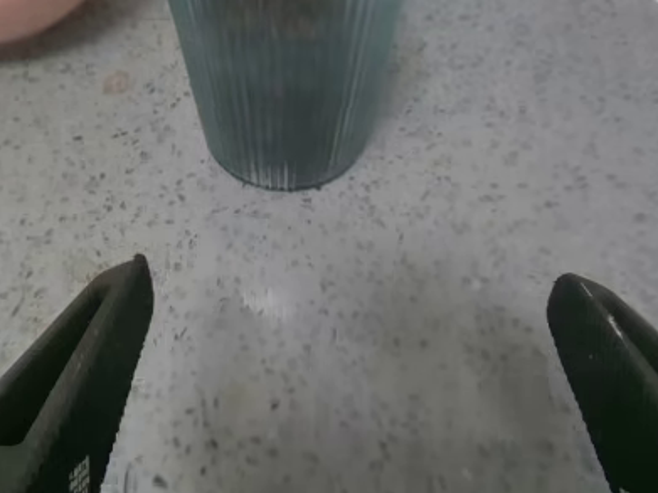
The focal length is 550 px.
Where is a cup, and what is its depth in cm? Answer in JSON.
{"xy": [285, 84], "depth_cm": 18.1}
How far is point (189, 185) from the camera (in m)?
0.224
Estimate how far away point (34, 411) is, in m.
0.084
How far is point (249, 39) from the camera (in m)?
0.167
